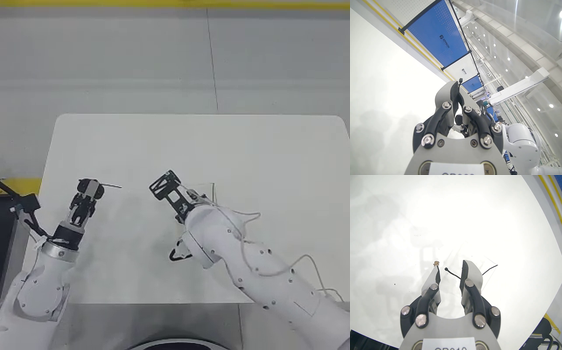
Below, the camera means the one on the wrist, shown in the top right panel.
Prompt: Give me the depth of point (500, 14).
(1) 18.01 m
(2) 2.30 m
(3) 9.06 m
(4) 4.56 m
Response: 4

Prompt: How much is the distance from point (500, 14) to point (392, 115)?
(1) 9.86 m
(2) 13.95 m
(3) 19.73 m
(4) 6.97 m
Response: 4

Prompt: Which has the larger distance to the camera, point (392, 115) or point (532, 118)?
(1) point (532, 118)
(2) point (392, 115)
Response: 1

